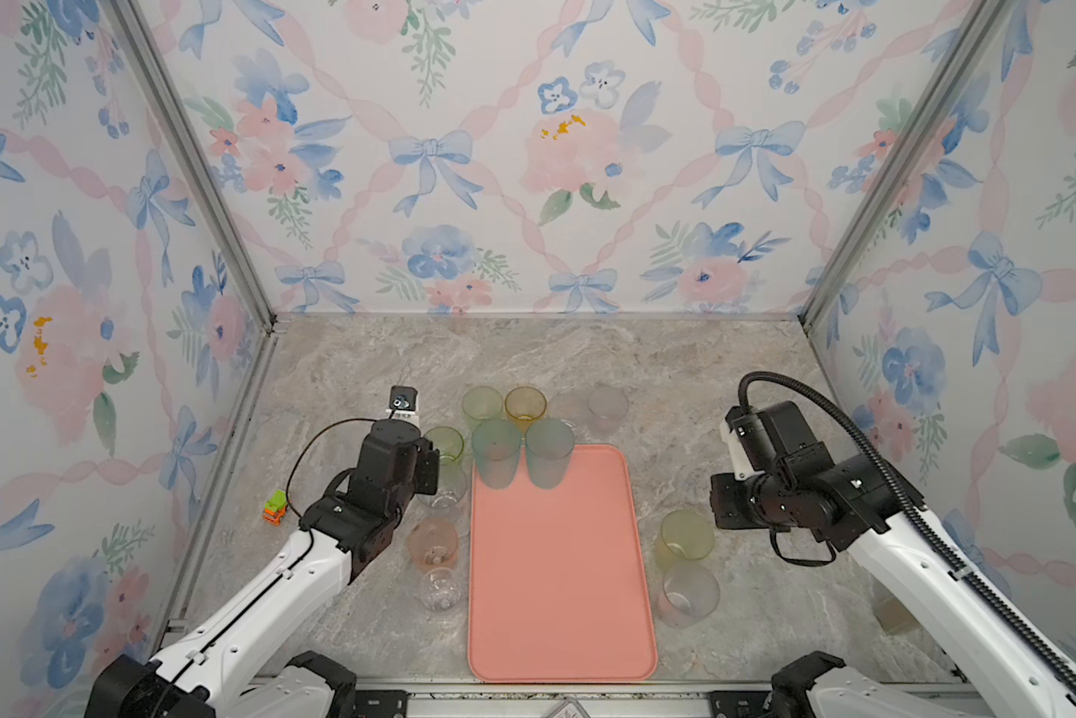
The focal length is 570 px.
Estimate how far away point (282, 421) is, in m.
1.069
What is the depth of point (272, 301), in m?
1.253
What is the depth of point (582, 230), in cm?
111.8
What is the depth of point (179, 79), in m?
0.897
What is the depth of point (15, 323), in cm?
61.5
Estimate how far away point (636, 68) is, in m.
0.894
